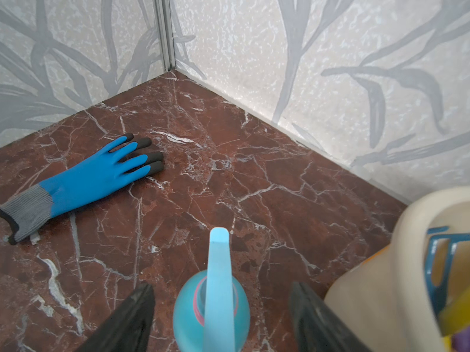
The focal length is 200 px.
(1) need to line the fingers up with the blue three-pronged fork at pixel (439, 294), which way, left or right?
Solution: right
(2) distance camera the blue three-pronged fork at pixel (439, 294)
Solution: 0.183 meters
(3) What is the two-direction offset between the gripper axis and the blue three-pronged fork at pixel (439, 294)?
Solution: right 0.202 meters and down 0.085 meters
